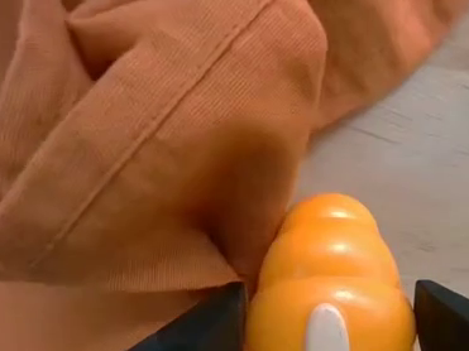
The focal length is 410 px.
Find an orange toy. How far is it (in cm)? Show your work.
Position in the image: (331, 321)
Opposite edges: (248, 324), (414, 324)
Span in the image = 414 − 248 = 166 px
Actual span ≈ 3.8 cm
Depth = focal length × actual span / span in the image = 410 × 3.8 / 166 = 9.4 cm
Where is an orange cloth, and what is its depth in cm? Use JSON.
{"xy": [168, 96], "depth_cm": 8.0}
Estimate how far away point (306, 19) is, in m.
0.091
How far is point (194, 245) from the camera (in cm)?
10.8
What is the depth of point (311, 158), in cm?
13.0
